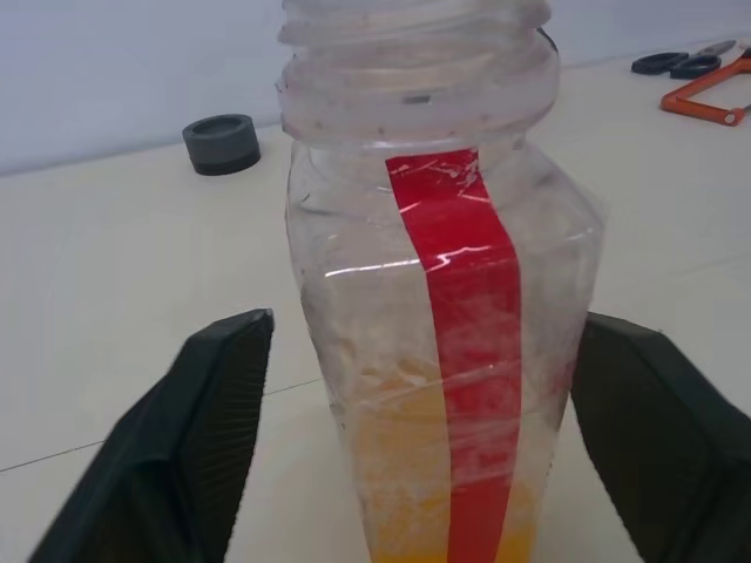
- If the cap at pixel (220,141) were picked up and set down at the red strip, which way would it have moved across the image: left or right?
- Right
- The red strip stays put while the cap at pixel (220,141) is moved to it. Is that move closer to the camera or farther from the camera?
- Closer
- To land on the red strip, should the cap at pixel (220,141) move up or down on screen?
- Down
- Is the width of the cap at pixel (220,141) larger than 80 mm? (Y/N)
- N
